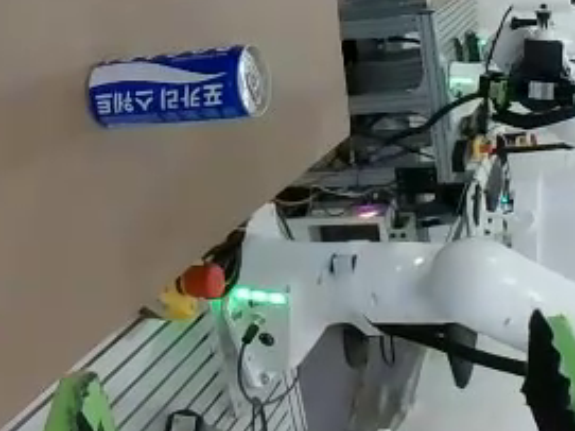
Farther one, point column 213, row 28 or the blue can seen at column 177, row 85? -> point column 213, row 28
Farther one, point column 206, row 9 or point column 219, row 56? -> point column 206, row 9
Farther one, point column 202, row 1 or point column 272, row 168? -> point column 272, row 168
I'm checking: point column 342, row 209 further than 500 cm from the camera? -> no
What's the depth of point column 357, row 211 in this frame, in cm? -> about 317.8 cm
